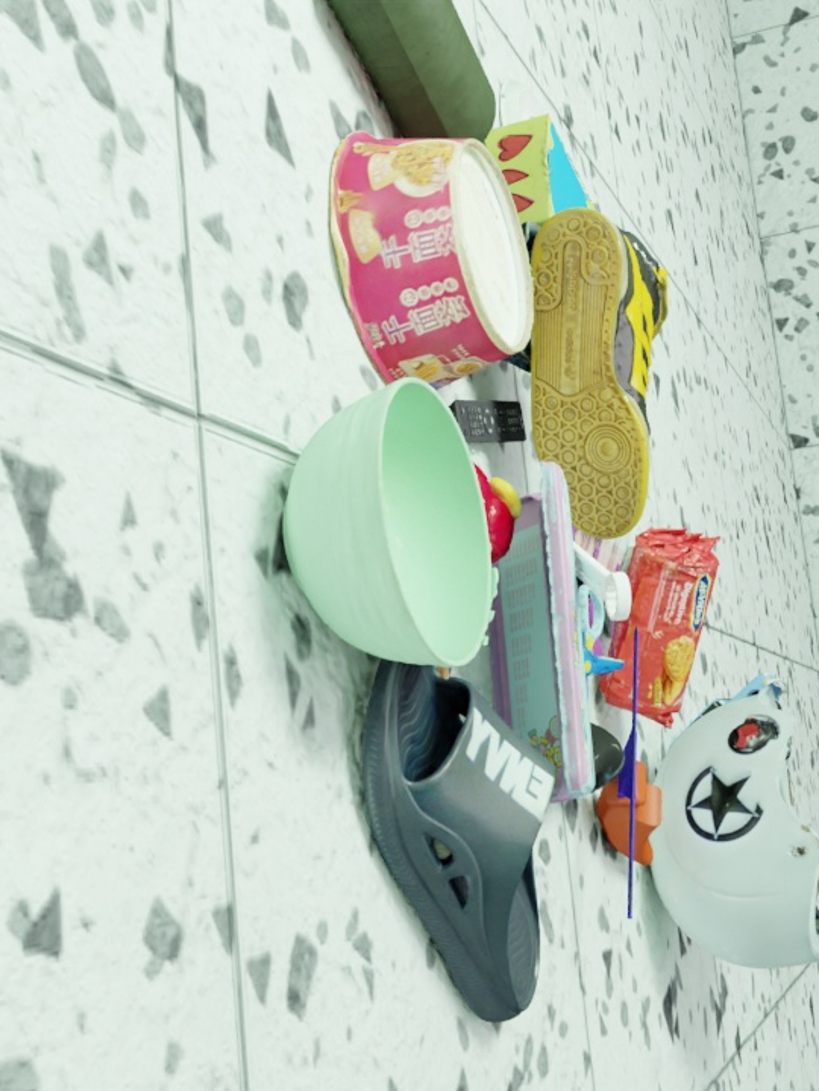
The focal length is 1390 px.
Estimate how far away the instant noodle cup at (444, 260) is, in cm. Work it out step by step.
Edge pixels: (437, 138), (437, 387)
Real size parallel to the image plane ≈ 16.1 cm
Size in the image = 387 - 138 = 249 px
Distance from the camera = focal length * real size / size in the image = 1390 * 16.1 / 249 = 89.9 cm
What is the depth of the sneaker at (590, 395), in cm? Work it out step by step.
Edge pixels: (598, 211), (592, 537)
Real size parallel to the image plane ≈ 24.6 cm
Size in the image = sqrt((598 - 592)^2 + (537 - 211)^2) = 326 px
Distance from the camera = focal length * real size / size in the image = 1390 * 24.6 / 326 = 104.9 cm
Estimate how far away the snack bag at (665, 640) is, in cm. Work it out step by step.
Edge pixels: (684, 529), (638, 713)
Real size parallel to the image plane ≈ 16.7 cm
Size in the image = sqrt((684 - 638)^2 + (713 - 529)^2) = 190 px
Distance from the camera = focal length * real size / size in the image = 1390 * 16.7 / 190 = 122.2 cm
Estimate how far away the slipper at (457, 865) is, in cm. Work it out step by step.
Edge pixels: (382, 662), (509, 1019)
Real size parallel to the image plane ≈ 22.0 cm
Size in the image = sqrt((509 - 382)^2 + (1019 - 662)^2) = 379 px
Distance from the camera = focal length * real size / size in the image = 1390 * 22.0 / 379 = 80.7 cm
